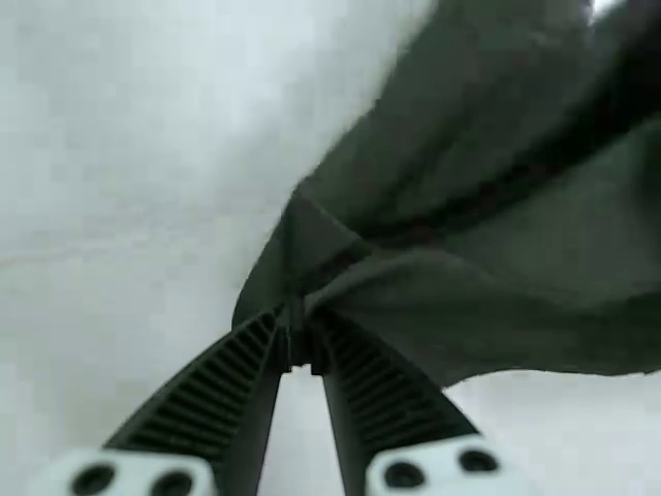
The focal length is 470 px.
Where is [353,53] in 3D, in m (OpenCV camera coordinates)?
(0.008, -0.066, 0.157)

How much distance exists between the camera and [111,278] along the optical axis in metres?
0.19

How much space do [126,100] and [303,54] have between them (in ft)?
0.23

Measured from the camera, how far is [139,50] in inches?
6.71

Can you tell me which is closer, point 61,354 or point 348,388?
point 348,388

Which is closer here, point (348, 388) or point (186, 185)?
point (348, 388)

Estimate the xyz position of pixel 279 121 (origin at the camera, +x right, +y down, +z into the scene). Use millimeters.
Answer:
(-18, -45, 167)

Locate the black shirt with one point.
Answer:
(497, 237)

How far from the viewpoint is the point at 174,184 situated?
0.18 metres

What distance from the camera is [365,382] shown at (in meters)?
0.10

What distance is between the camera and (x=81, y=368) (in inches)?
7.97

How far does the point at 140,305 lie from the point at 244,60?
105 mm

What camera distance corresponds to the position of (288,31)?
160 millimetres

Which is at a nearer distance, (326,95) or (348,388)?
(348,388)

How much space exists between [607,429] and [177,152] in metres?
0.18

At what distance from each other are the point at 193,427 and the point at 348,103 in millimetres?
116

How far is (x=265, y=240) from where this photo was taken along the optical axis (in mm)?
177

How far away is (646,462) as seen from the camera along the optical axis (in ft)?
0.54
